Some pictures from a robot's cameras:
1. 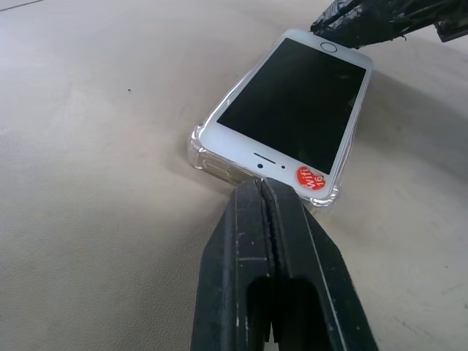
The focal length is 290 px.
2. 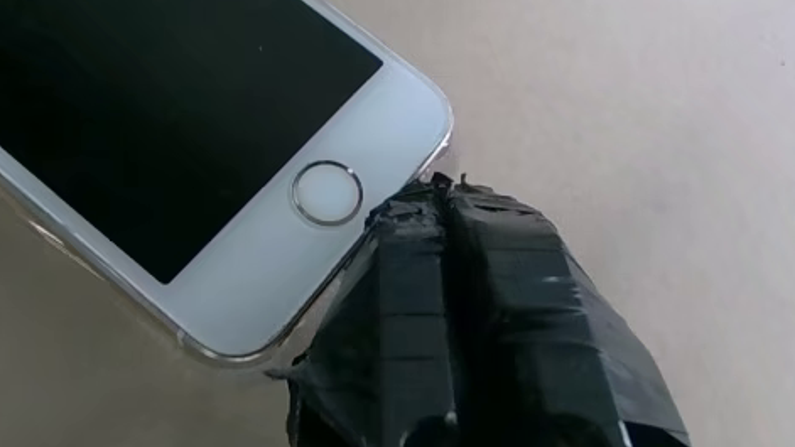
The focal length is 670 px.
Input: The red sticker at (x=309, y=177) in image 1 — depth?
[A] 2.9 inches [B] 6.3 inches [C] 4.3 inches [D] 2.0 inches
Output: [C] 4.3 inches
